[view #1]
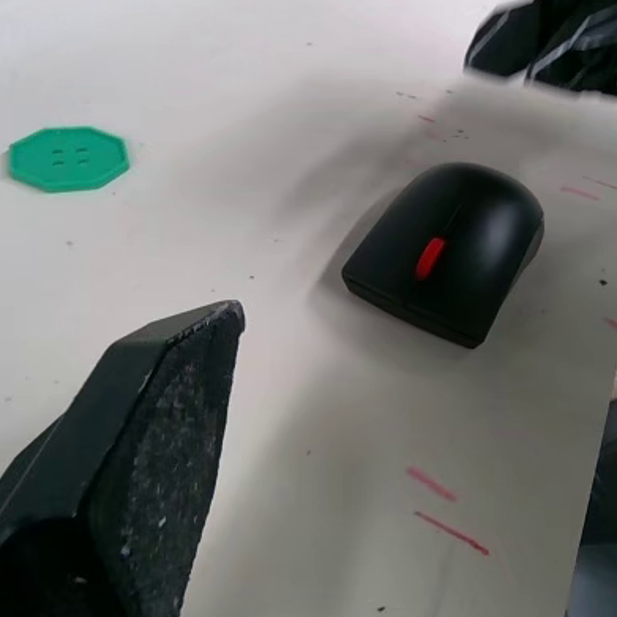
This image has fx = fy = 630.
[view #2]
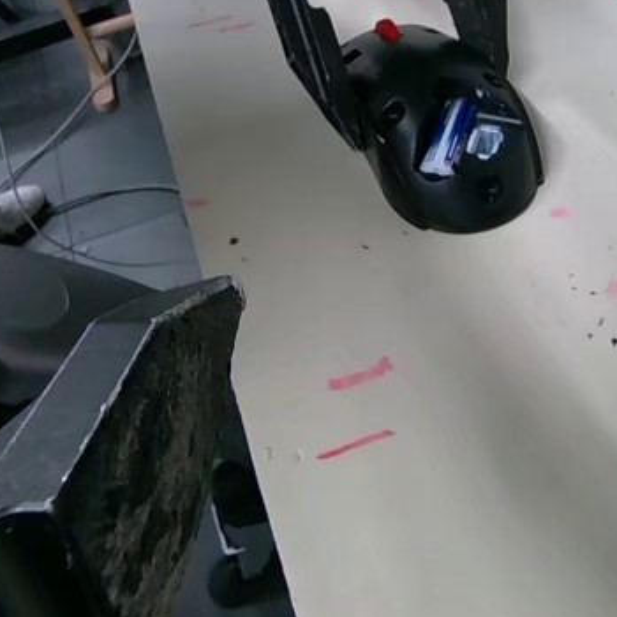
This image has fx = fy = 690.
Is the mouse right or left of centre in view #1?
Right.
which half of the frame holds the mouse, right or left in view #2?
Right.
